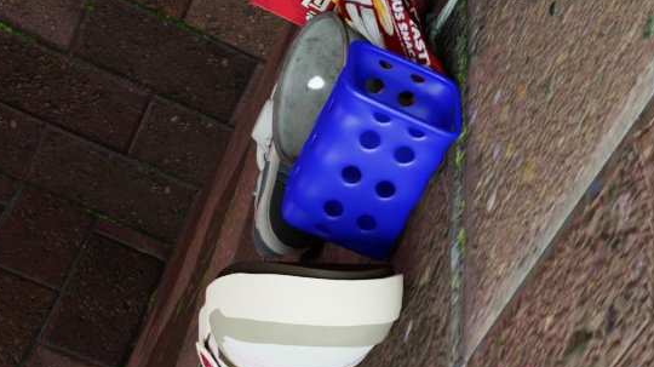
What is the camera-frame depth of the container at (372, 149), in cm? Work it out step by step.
Edge pixels: (416, 64), (332, 243)
True size parallel to the image plane ≈ 13.7 cm
Apparent size = √((416 - 332)² + (243 - 64)²) = 198 px
Focal length ≈ 1110 px
Distance = focal length · true size / apparent size = 1110 · 13.7 / 198 = 76.8 cm
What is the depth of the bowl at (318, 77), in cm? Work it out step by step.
Edge pixels: (347, 25), (276, 147)
True size parallel to the image plane ≈ 12.9 cm
Apparent size = √((347 - 276)² + (147 - 25)²) = 141 px
Distance = focal length · true size / apparent size = 1110 · 12.9 / 141 = 101.6 cm
